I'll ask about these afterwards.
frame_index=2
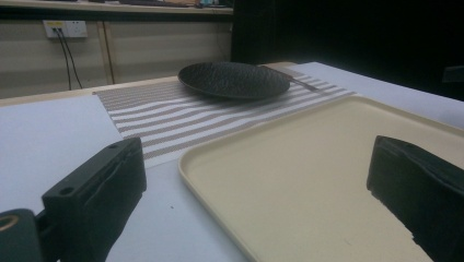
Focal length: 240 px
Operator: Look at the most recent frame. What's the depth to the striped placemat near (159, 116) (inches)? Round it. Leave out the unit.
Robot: 13
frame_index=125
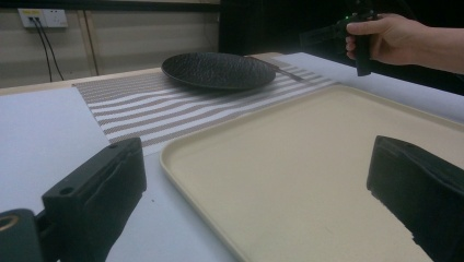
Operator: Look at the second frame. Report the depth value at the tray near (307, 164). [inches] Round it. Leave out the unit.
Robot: 10
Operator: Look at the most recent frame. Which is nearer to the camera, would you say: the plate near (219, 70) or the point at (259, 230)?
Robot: point at (259, 230)
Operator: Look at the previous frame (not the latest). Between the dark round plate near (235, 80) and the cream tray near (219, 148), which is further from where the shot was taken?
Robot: dark round plate
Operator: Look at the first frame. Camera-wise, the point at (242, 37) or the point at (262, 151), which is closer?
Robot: point at (262, 151)
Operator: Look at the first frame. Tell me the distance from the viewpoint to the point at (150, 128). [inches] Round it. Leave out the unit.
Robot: 12
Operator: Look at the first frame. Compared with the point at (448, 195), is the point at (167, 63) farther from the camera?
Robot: yes
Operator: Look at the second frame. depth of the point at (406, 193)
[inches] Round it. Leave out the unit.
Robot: 3
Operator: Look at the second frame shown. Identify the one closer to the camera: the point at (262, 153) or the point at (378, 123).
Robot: point at (262, 153)
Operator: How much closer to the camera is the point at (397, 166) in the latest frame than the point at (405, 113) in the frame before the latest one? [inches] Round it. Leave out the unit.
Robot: 12
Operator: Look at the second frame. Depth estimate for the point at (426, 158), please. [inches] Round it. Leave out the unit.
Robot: 3
